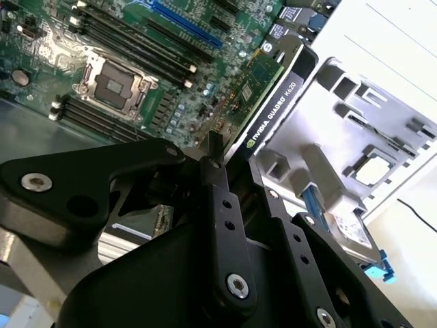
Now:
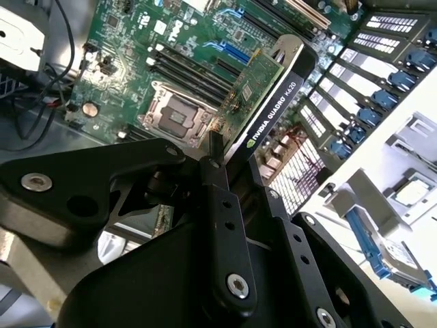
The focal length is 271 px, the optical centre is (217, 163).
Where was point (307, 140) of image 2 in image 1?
hidden
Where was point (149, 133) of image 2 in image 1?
[87, 104]
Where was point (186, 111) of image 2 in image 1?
[122, 79]
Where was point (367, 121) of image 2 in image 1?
hidden
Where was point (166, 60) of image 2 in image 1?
[95, 22]
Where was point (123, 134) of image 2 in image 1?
[57, 104]
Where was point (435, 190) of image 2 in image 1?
[397, 169]
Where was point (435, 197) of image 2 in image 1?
[399, 177]
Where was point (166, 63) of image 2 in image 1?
[95, 25]
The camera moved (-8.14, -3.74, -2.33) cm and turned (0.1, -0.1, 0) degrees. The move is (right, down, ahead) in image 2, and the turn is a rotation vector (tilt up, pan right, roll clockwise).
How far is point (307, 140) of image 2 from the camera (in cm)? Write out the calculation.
Same point in image 1: hidden, so can't triangulate
Estimated depth ≈ 36.2 cm
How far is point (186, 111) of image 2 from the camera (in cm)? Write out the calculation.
Same point in image 1: (122, 79)
Lens distortion: small
Without the rotation = (122, 79) rotated by (-0.1, 0.1, 0) degrees = (123, 80)
Shift in x = 123 - 186 = -63 px
Pixels from centre = 123 - 217 = -94 px
Depth = (focal length × move right - pixels from centre × move ahead) / shift = (271 × (-8.14) - (-94) × (-2.33)) / (-63) = (-2205.94 - 219.02) / (-63) = -2424.96 / (-63) = 38.5 cm
